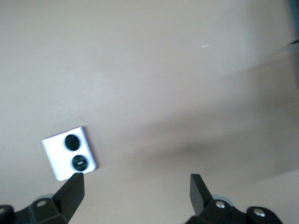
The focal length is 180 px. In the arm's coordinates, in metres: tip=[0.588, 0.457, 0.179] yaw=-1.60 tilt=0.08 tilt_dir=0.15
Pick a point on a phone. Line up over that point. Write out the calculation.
Phone: pixel (69, 152)
Where the gripper would land: (145, 140)
Offset right in the image ≈ -0.145 m
Offset up in the image ≈ -0.019 m
Image right, in the arm's axes = (cos(yaw), sin(yaw)) = (cos(-1.60), sin(-1.60)) = (-0.029, -1.000)
Image up, in the arm's axes = (-sin(yaw), cos(yaw)) = (1.000, -0.029)
Move = offset right · image right + offset up · image up = -0.145 · (-0.029, -1.000) + (-0.019) · (1.000, -0.029) = (-0.015, 0.146) m
Target = tip + move = (0.588, 0.457) + (-0.015, 0.146) = (0.573, 0.603) m
Distance to move = √((-0.015)² + 0.146²) = 0.147 m
Lined up already (within 0.02 m)? 0.147 ≥ 0.02, so no
